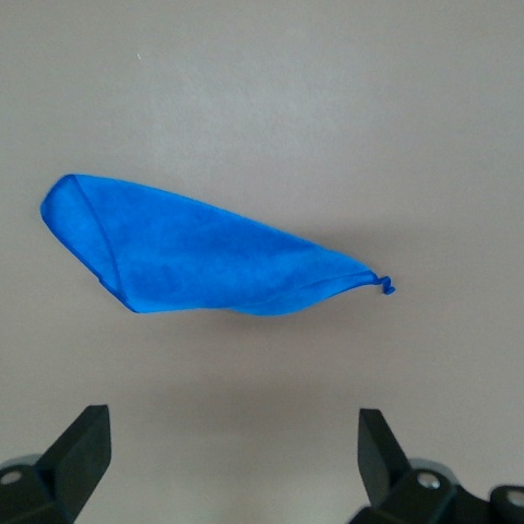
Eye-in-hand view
the blue towel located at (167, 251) left/right from fingers (inches): left 3.9
vertical error from the tool axis to the blue towel, wrist view (inches): up 1.4
